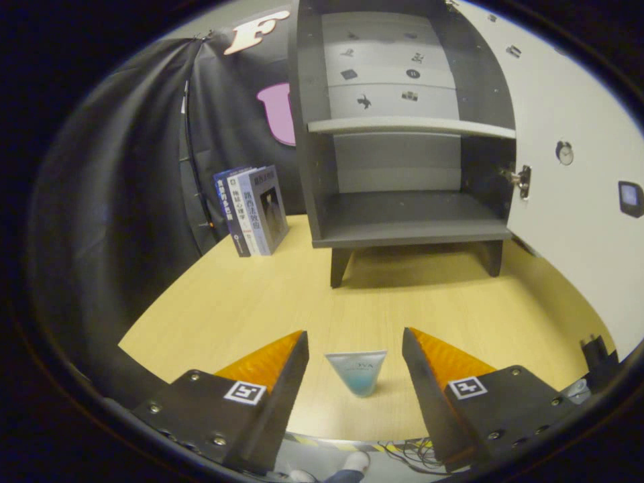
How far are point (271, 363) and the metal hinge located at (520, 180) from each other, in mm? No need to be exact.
It's about 395 millimeters.
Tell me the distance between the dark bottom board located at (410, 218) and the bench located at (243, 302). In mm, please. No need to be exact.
My estimate is 399 millimeters.
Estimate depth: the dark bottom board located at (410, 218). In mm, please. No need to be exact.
Close to 392 millimeters.
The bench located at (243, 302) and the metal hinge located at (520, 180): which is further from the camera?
The more distant is the bench.
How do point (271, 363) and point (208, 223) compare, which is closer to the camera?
Pretty sure it's point (271, 363).
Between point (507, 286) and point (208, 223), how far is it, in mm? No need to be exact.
1022 millimeters
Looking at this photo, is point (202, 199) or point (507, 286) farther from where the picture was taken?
My answer is point (202, 199).
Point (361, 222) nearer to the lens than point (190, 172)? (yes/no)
Yes.
